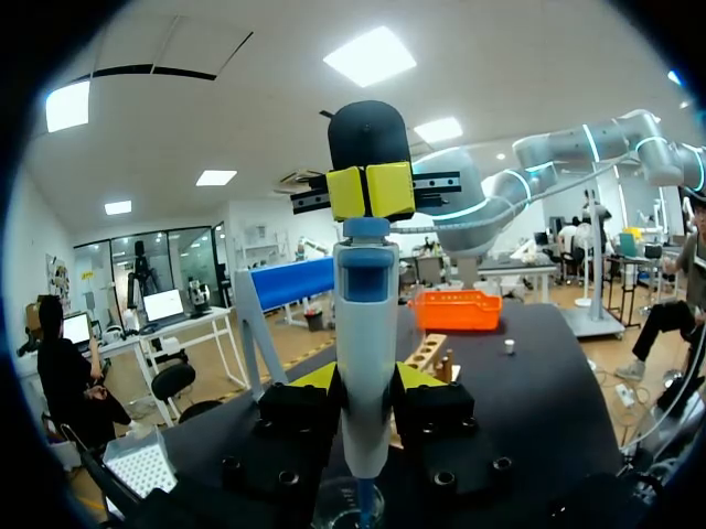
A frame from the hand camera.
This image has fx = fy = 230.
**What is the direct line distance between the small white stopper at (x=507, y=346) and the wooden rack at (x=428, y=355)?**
9 inches

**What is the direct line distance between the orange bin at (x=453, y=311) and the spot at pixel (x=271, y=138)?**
115 inches

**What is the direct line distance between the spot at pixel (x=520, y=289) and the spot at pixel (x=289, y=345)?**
121 inches

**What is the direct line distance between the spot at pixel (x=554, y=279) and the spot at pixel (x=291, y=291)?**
198 inches

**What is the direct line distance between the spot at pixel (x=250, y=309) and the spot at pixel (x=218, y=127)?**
104 inches

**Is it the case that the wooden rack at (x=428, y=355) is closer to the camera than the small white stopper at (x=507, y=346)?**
Yes

